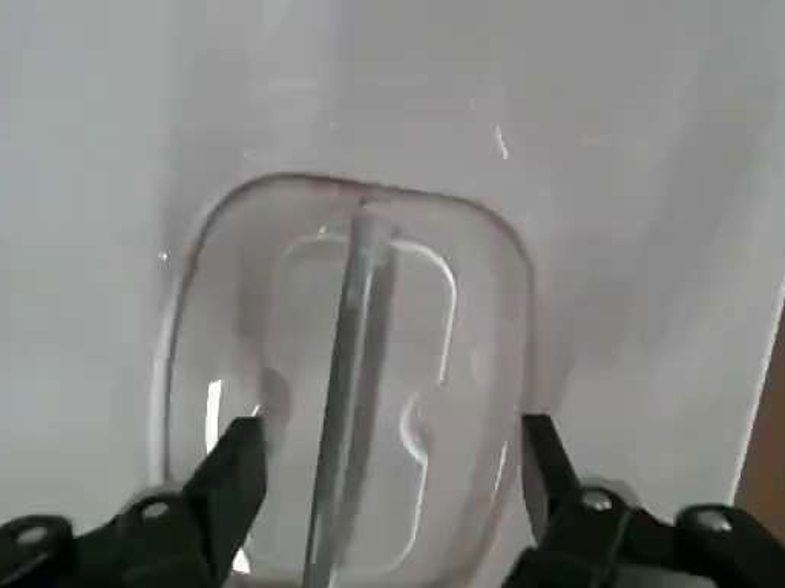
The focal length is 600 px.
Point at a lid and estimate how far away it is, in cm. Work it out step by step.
Pixel: (351, 311)
Opposite edges: (166, 366), (521, 405)
Size in pixels = sqrt((521 - 166)^2 + (405 - 366)^2) = 357 px
Physical size: about 9.5 cm
Depth = focal length * physical size / size in pixels = 600 * 9.5 / 357 = 16.0 cm
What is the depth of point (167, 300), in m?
0.15
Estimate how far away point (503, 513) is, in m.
0.17
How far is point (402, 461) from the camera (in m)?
0.16
